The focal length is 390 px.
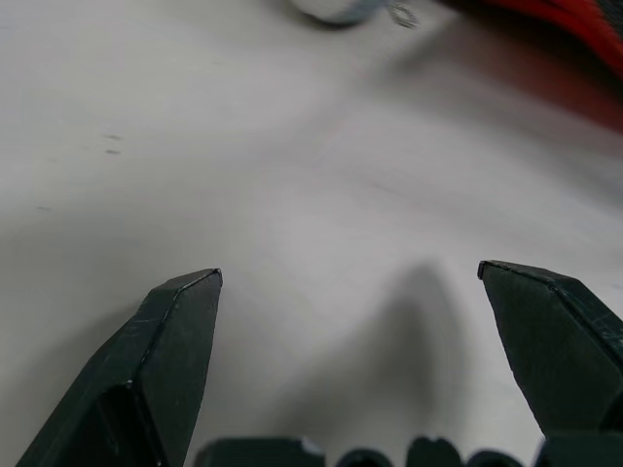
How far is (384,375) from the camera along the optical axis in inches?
4.13

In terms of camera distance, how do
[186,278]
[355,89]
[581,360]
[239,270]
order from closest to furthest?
[581,360], [186,278], [239,270], [355,89]

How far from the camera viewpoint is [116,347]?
6.4cm

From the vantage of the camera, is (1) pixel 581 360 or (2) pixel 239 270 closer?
(1) pixel 581 360

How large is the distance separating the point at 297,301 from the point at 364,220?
0.037m

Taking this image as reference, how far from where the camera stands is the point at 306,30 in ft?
0.587

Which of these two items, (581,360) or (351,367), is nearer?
(581,360)

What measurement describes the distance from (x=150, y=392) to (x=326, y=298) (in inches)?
2.37

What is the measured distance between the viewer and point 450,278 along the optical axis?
0.402 ft

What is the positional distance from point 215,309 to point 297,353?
2.6 centimetres

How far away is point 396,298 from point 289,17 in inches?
5.72

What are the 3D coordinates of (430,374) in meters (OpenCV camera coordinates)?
(0.033, 0.039, 0.107)

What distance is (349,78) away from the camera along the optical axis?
0.545ft

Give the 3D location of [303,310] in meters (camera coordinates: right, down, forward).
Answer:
(-0.002, 0.022, 0.110)

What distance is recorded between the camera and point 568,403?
0.227 feet

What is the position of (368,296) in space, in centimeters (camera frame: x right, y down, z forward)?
(1.7, 1.8, 11.6)

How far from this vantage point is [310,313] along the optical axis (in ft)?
0.362

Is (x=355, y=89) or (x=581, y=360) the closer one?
(x=581, y=360)

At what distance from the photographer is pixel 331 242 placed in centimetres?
12.3

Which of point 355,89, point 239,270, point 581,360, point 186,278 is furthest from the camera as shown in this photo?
point 355,89

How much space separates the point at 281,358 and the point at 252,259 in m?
0.031

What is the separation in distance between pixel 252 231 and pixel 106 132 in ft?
0.213

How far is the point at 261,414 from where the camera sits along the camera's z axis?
95 millimetres
